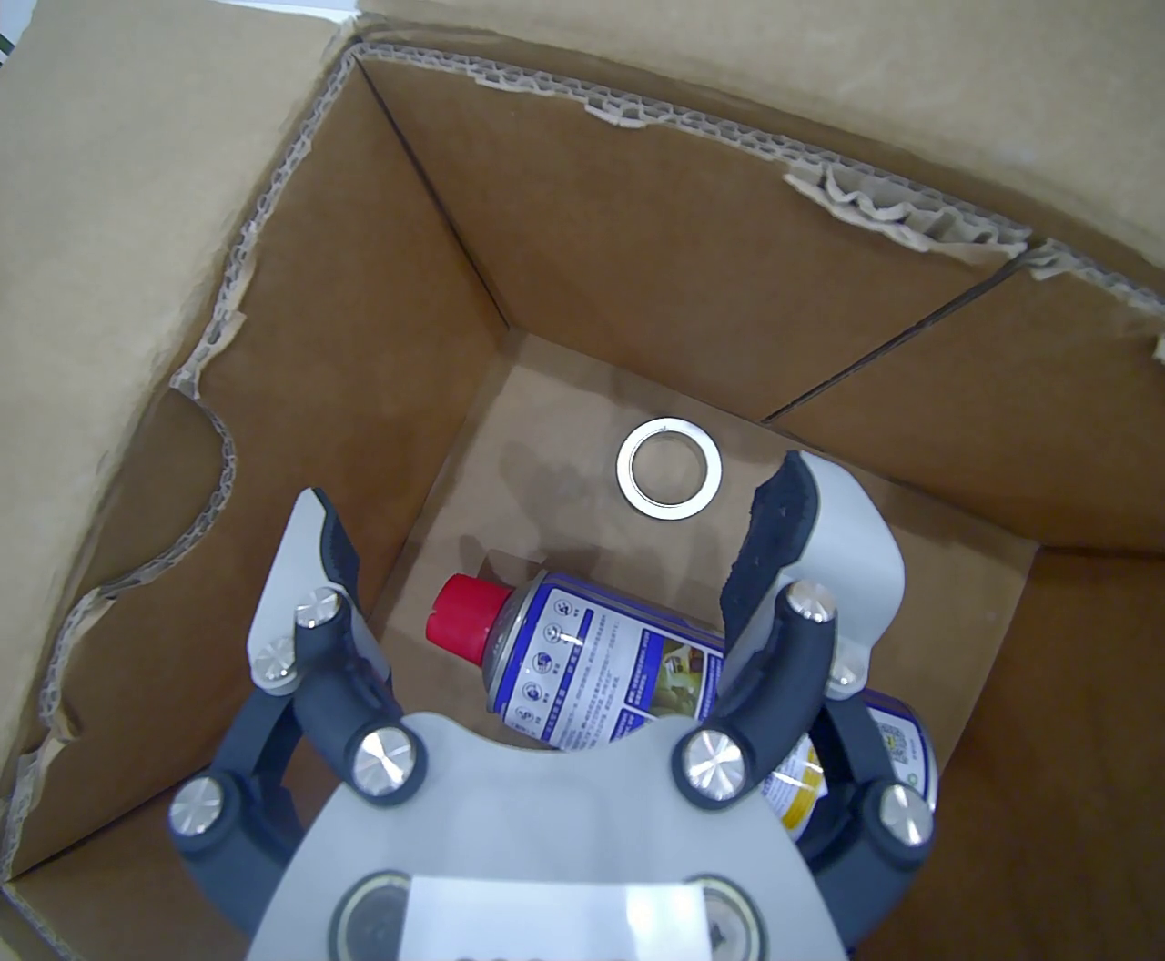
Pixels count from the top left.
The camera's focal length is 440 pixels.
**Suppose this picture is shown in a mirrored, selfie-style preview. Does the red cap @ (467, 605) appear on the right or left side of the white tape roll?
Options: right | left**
right

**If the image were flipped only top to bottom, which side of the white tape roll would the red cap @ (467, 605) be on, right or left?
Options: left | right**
left

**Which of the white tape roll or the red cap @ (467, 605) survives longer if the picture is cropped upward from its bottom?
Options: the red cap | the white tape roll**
the white tape roll

